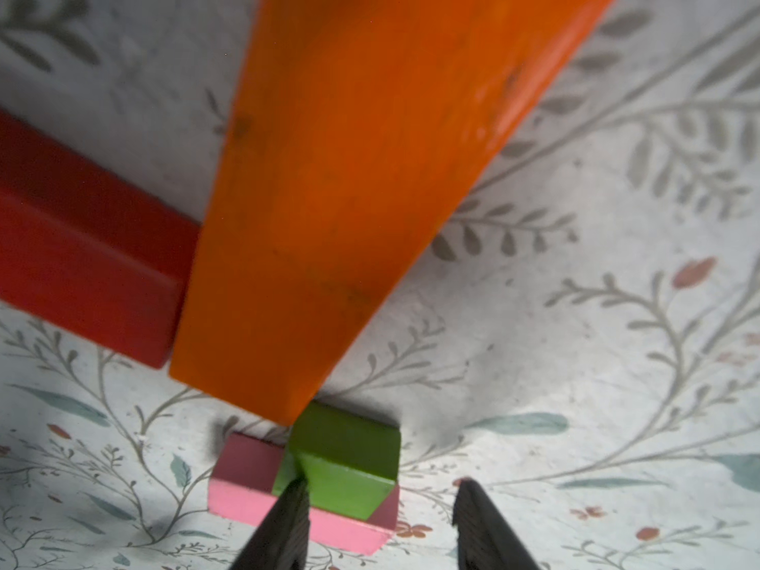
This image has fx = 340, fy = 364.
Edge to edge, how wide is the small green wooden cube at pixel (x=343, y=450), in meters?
0.030 meters
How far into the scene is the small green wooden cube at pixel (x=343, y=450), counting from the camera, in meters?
0.091 meters
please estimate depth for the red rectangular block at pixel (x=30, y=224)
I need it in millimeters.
54 millimeters
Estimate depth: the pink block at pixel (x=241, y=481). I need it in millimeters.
106 millimeters
